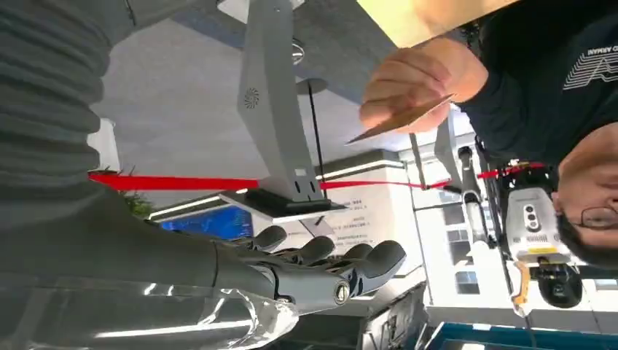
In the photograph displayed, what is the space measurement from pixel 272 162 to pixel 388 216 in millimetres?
4351

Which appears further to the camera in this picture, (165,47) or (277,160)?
(165,47)

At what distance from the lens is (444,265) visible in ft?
18.815

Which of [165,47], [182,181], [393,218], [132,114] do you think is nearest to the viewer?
[182,181]

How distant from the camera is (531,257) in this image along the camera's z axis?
1.573 m

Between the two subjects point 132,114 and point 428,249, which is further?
point 428,249

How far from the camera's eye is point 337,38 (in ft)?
6.216

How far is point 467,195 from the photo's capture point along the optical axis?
5.952 ft

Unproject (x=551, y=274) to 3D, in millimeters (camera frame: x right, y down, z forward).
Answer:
(1241, 501, 1602)

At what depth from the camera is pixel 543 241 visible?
1540 millimetres

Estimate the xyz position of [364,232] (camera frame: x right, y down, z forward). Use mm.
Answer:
(956, 970, 5480)

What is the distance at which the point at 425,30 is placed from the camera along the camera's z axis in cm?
58.1

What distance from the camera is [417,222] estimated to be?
236.54 inches

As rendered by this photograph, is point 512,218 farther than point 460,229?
No

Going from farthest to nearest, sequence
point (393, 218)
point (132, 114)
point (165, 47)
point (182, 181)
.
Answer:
point (393, 218), point (132, 114), point (165, 47), point (182, 181)

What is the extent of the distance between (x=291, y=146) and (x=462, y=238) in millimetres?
5318

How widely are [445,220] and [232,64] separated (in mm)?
5053

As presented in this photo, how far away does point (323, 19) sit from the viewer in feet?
5.566

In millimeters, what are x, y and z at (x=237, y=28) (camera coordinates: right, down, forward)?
(-378, -787, 1657)

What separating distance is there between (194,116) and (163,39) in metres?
1.089

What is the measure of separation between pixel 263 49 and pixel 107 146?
1.886 m

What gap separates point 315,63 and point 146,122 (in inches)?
61.66

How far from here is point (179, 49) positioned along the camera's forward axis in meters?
1.760
